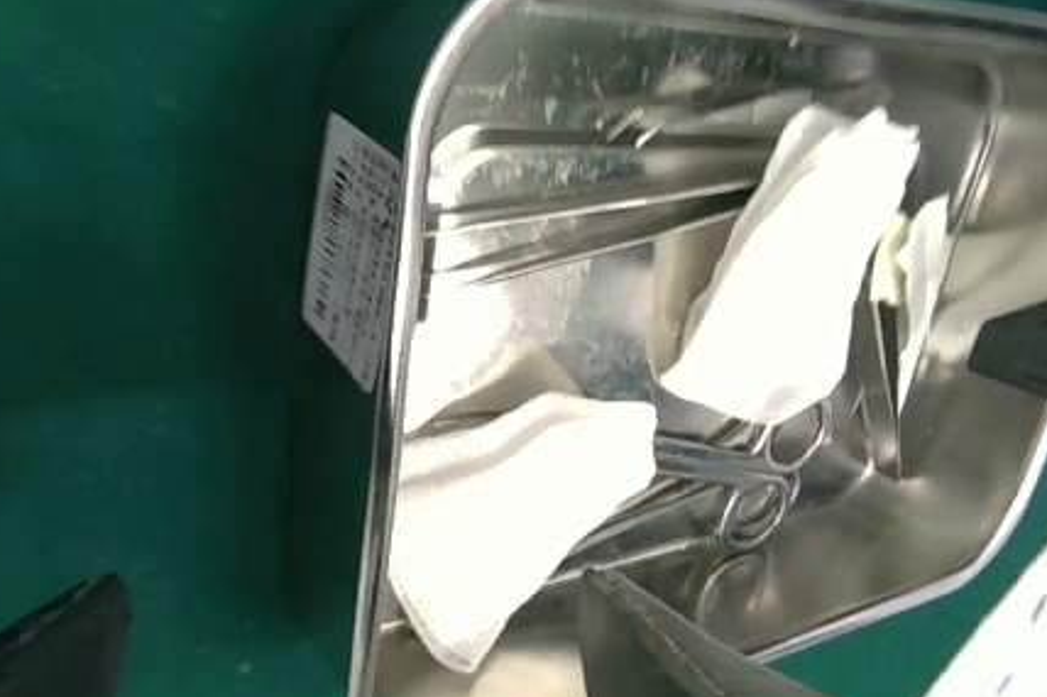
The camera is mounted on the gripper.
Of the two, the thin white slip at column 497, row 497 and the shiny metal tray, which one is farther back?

shiny metal tray

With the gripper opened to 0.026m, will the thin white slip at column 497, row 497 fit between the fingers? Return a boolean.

false

